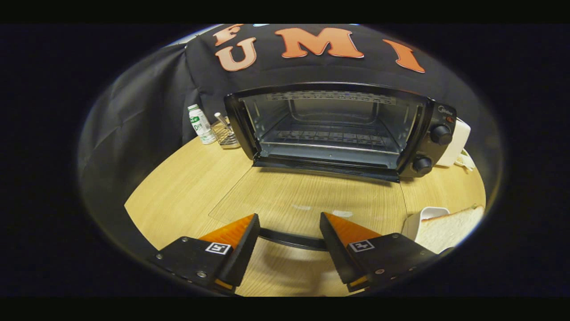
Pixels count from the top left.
Prompt: What's the depth of the small white bottle at [199, 124] in this frame? [cm] Roughly is fine. Format: JSON
Response: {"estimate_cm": 46}

Prompt: Find the real distance, not the image one, between the surface at [345, 93] and the small white bottle at [199, 124]. [cm] Roughly is fine. Format: JSON
Response: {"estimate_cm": 53}

Prompt: How far is the surface at [339, 256] to the surface at [288, 179]? [cm] Roughly is fine. Format: JSON
Response: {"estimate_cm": 21}

Prompt: Farther one, the surface at [211, 248] or the surface at [345, 93]? Format: JSON
Response: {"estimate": "surface at [345, 93]"}

Prompt: Depth to the surface at [288, 179], please. [cm] Roughly is fine. Format: JSON
Response: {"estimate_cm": 28}

